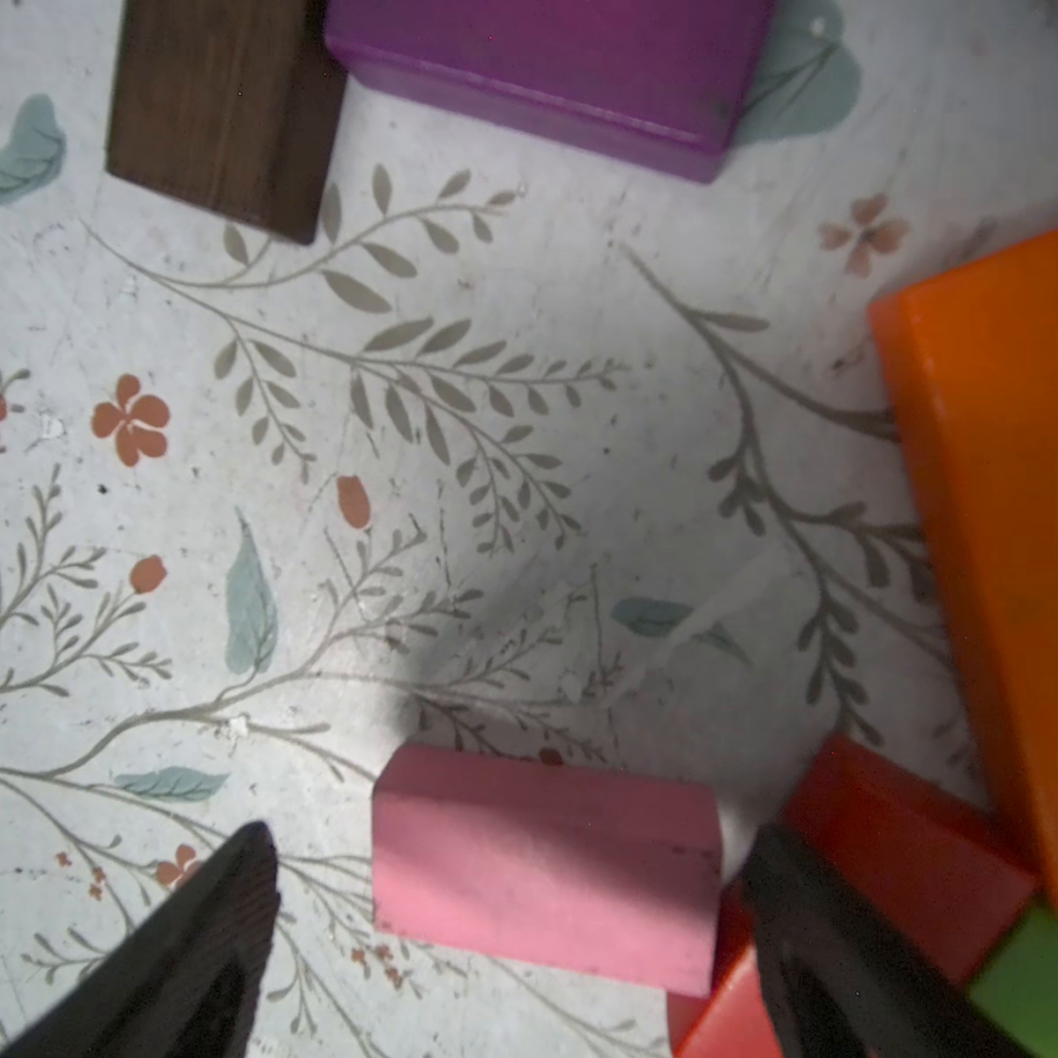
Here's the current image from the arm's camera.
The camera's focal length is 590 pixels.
Now find how far the orange bar located at 1037,350 is from the brown block located at 226,93. Round it. Answer in a sentence.

The direct distance between the brown block located at 226,93 and the orange bar located at 1037,350 works out to 12 centimeters.

Now find how far the purple block located at 626,78 is from the red block located at 913,846. Round it. Answer in a sentence.

The direct distance between the red block located at 913,846 and the purple block located at 626,78 works out to 11 centimeters.

Now find how far the green cube located at 1054,989 is from the pink block located at 543,865. Round it. Answer in a sentence.

The direct distance between the pink block located at 543,865 and the green cube located at 1054,989 works out to 8 centimeters.

I'd like to know which is nearer the camera: the pink block located at 543,865 or the orange bar located at 1037,350. Answer in a sentence.

In the comparison between the pink block located at 543,865 and the orange bar located at 1037,350, the closer to the camera is the orange bar.

